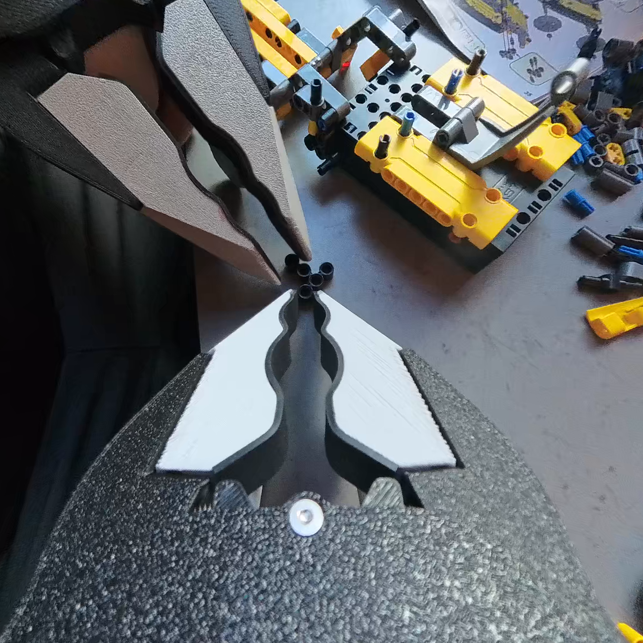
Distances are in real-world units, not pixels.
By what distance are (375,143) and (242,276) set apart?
8.9cm

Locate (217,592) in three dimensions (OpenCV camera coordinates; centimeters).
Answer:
(-1.5, 3.9, 4.2)

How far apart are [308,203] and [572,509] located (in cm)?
18.9

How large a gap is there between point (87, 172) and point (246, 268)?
0.208ft

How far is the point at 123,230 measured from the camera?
0.755 ft

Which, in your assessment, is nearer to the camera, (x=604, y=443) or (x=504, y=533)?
(x=504, y=533)

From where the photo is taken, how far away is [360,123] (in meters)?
0.15

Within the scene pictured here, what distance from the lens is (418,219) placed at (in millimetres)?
158

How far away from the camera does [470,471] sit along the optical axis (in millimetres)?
64

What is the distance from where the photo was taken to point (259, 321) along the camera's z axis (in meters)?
0.11

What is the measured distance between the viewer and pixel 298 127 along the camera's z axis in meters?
0.18

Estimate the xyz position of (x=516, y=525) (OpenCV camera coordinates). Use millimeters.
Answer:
(35, 37, 56)

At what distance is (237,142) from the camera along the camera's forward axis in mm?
117

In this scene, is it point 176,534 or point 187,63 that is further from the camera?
point 187,63

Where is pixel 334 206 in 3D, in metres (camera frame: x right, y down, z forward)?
(0.006, -0.064, 0.167)

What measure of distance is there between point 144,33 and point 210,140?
0.04m

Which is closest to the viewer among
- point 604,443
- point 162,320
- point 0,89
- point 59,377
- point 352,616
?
point 352,616

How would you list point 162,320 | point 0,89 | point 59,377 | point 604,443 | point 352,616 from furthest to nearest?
1. point 162,320
2. point 59,377
3. point 604,443
4. point 0,89
5. point 352,616

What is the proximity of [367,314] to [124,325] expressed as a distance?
0.637 ft

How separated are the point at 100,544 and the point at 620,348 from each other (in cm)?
20.7

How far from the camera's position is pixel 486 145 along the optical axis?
135 millimetres

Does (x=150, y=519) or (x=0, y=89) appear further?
(x=0, y=89)

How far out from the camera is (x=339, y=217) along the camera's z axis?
0.17 meters
